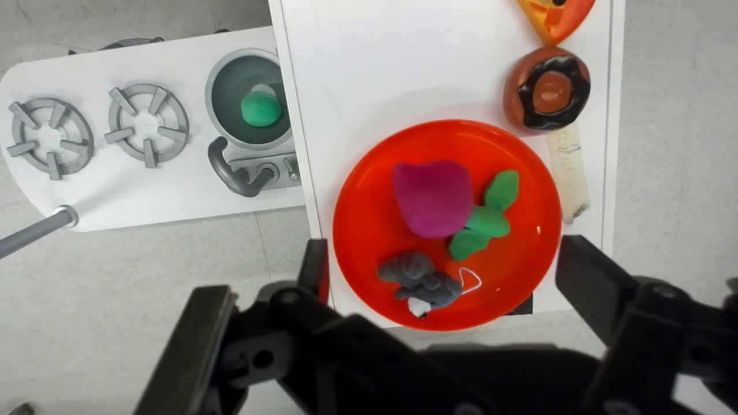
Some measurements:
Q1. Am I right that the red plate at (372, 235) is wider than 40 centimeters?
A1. Nope.

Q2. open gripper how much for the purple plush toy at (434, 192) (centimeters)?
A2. 5.8 centimeters, roughly.

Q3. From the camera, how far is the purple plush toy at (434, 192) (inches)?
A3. I'd estimate 12.2 inches.

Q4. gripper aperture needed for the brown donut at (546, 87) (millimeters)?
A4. Somewhere near 58 millimeters.

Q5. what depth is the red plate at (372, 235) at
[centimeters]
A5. 36.0 centimeters from the camera.

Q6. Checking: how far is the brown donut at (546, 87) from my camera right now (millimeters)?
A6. Somewhere near 303 millimeters.

